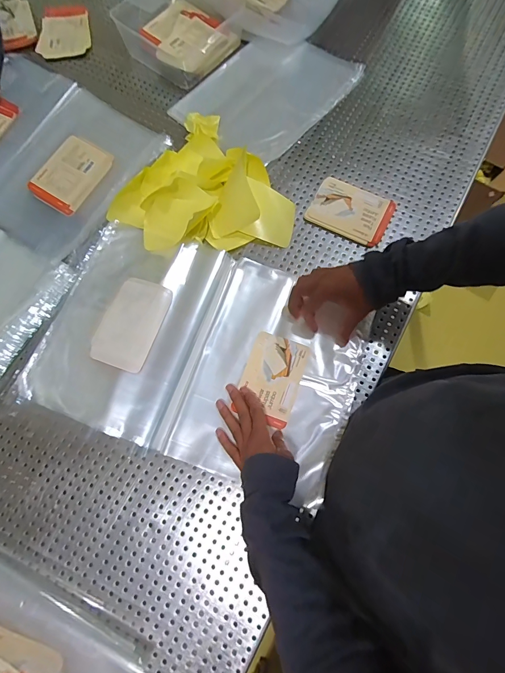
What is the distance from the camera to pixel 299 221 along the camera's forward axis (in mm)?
582

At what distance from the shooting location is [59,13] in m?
0.69

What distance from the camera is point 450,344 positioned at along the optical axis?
1.40m

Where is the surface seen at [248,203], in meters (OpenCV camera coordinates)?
(-0.006, -0.219, 0.558)

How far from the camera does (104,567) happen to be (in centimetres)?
45.0

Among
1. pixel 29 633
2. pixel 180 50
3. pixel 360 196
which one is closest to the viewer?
pixel 29 633

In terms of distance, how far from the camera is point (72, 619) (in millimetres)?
424

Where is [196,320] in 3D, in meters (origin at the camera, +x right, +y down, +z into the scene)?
(-0.084, -0.025, 0.514)

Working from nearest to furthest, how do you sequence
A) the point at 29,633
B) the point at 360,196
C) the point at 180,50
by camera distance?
the point at 29,633 < the point at 360,196 < the point at 180,50

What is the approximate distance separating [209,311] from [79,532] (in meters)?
0.35

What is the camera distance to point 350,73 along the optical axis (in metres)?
0.65

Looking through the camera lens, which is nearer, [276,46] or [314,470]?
[314,470]

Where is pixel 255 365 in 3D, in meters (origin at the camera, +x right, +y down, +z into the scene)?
(0.005, 0.044, 0.509)

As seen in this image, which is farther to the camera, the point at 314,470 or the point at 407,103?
the point at 407,103

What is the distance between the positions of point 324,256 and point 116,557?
53.3 centimetres

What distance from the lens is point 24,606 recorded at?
16.75 inches

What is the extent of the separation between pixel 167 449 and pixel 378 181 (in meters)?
0.56

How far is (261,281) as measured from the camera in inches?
21.35

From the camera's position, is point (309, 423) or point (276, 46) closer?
point (309, 423)

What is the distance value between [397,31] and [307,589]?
98.1cm

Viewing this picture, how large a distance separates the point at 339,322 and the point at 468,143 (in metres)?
0.45

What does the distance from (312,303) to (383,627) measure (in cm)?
34.4

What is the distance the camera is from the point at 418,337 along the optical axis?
4.663 feet
